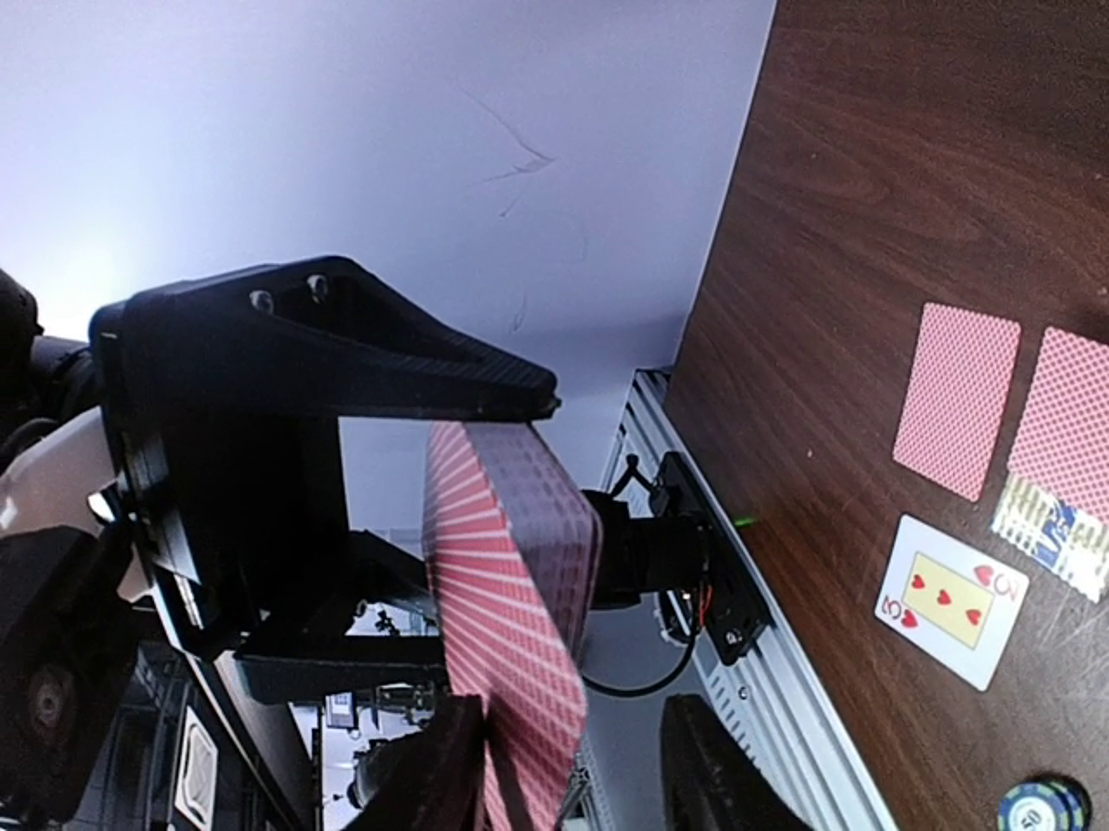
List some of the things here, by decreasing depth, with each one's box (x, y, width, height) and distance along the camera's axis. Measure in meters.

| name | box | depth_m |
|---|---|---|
| red patterned card | [892, 303, 129, 197] | 0.243 |
| white playing card | [875, 514, 153, 177] | 0.236 |
| red patterned card | [425, 424, 176, 407] | 0.078 |

